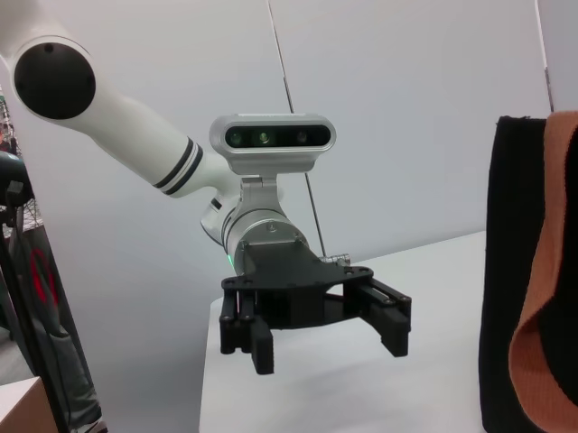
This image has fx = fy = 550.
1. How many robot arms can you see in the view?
There is one robot arm in view.
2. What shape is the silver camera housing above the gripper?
A wide bar with rounded ends
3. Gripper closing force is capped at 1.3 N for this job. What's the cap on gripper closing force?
1.3 N
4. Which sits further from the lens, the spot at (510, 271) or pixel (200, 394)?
Pixel (200, 394).
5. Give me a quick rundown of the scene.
A white robot arm with a black gripper and a silver camera unit is over a white surface. Black and orange fabric is at the right edge, and pale panels stand behind the arm. Some dark items are in the background on the left.
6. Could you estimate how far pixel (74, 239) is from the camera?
859 millimeters.
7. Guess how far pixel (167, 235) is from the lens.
871 millimeters.
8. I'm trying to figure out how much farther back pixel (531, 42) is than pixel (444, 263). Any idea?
120 millimeters.
